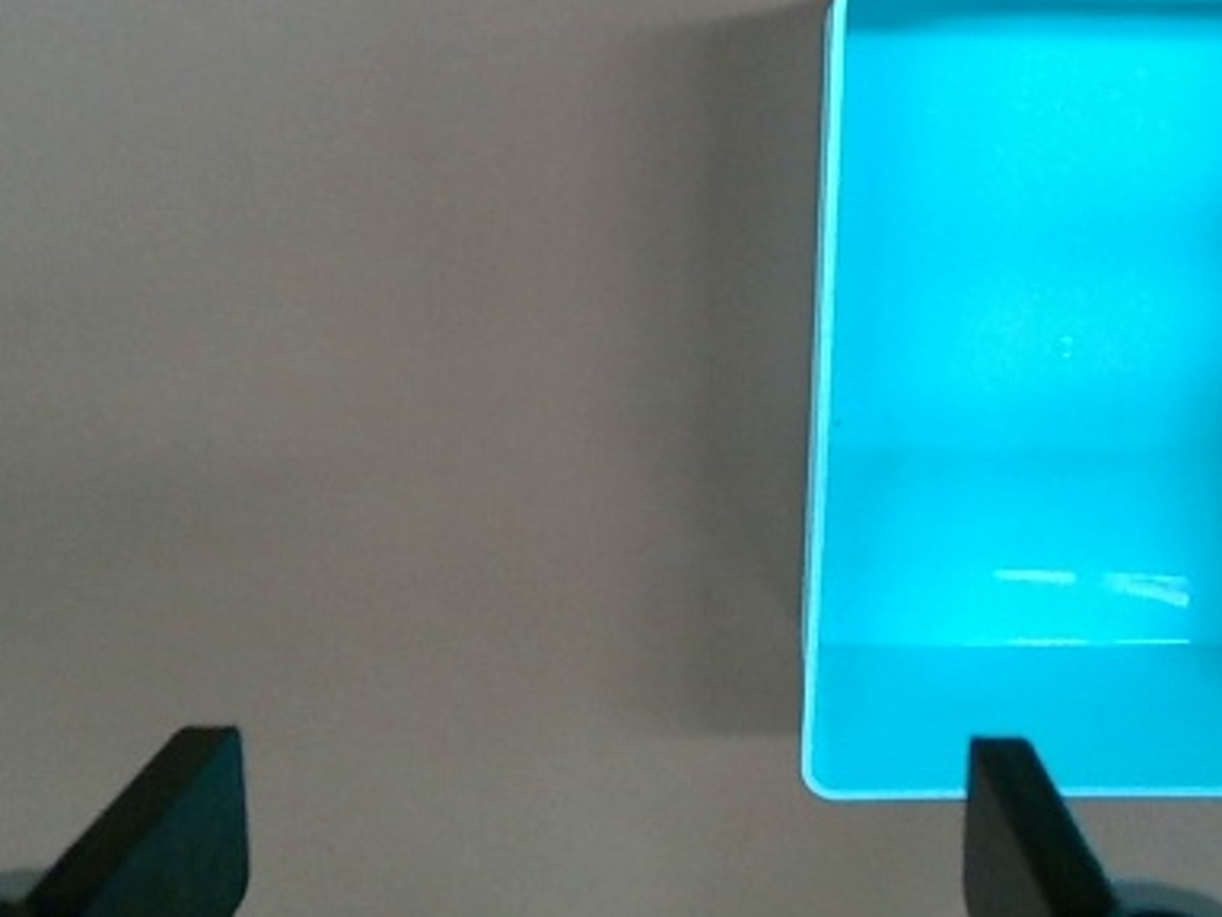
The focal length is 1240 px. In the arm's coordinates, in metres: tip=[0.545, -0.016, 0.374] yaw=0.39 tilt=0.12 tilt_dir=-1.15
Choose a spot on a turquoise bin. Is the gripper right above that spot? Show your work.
Turquoise bin: pixel (1159, 227)
Going straight down, the gripper lands at: (661, 246)
Offset right in the picture: about 0.214 m
Offset up in the picture: about 0.006 m
Picture right, in the arm's axes = (cos(yaw), sin(yaw)) = (cos(0.39), sin(0.39)) = (0.925, 0.380)
Picture up, in the arm's axes = (-sin(yaw), cos(yaw)) = (-0.380, 0.925)
Move = offset right * picture right + offset up * picture up = 0.214 * (0.925, 0.380) + 0.006 * (-0.380, 0.925) = (0.196, 0.087) m
Goal = tip + move = (0.545, -0.016) + (0.196, 0.087) = (0.741, 0.071) m
Distance to move = sqrt(0.196^2 + 0.087^2) = 0.214 m
Lined up (within 0.02 m)? 0.214 >= 0.02, so no
